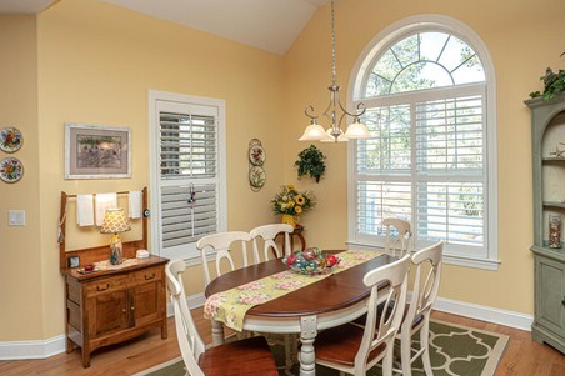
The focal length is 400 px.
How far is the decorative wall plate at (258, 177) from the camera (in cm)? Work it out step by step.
Edge pixels: (257, 165), (257, 191)
Real size ≈ 33.0 cm
Size in the image = 191 - 165 = 26 px
Depth = focal length × real size / size in the image = 400 × 33.0 / 26 = 507.7 cm
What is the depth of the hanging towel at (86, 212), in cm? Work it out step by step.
Edge pixels: (84, 194), (85, 227)
Real size ≈ 28.8 cm
Size in the image = √((85 - 84)² + (227 - 194)²) = 33 px
Depth = focal length × real size / size in the image = 400 × 28.8 / 33 = 349.1 cm
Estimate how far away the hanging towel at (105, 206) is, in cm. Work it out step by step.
Edge pixels: (100, 193), (100, 226)
Real size ≈ 30.2 cm
Size in the image = 226 - 193 = 33 px
Depth = focal length × real size / size in the image = 400 × 30.2 / 33 = 366.1 cm
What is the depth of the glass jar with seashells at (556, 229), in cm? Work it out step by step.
Edge pixels: (555, 214), (555, 248)
Real size ≈ 29.7 cm
Size in the image = 248 - 214 = 34 px
Depth = focal length × real size / size in the image = 400 × 29.7 / 34 = 349.4 cm
